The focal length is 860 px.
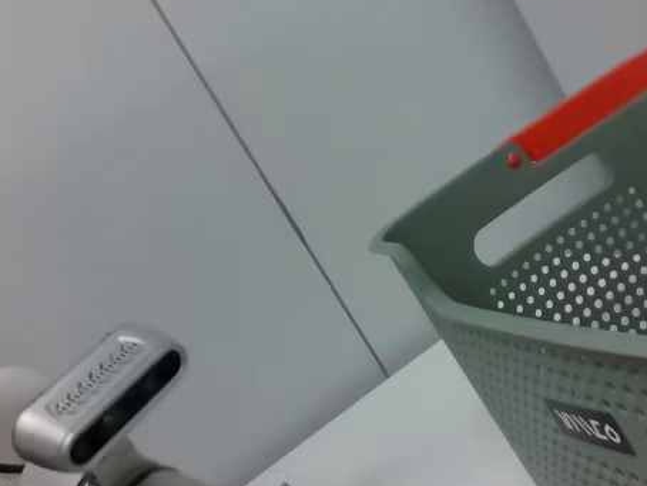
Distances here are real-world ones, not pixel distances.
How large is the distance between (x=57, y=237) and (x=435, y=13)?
444mm

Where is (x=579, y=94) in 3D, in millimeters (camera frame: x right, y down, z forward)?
(177, -103, 597)

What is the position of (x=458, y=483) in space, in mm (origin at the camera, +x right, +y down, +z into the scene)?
(96, 172, 620)

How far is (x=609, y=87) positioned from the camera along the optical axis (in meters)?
0.60

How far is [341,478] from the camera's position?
736 mm

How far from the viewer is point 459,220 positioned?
0.57m

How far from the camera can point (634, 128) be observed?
593mm

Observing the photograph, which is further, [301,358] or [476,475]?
[301,358]

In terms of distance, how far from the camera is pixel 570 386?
0.38m

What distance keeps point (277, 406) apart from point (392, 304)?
159 mm

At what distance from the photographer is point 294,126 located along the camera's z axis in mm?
870

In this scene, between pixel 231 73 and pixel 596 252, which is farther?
pixel 231 73

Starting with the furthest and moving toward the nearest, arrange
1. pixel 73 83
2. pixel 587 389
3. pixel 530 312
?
pixel 73 83, pixel 530 312, pixel 587 389

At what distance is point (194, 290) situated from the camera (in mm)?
849

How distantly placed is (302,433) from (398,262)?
45.5 cm

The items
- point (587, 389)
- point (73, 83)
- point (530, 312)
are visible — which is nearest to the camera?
point (587, 389)

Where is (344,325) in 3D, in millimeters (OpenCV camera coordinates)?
(21, 86, 891)

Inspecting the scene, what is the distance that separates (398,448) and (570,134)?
0.989ft

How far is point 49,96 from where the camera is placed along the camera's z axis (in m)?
0.81

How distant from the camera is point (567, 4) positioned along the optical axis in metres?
0.80

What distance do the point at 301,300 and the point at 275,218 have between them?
87mm

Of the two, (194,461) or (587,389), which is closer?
(587,389)

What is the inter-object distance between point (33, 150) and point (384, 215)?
0.35 metres
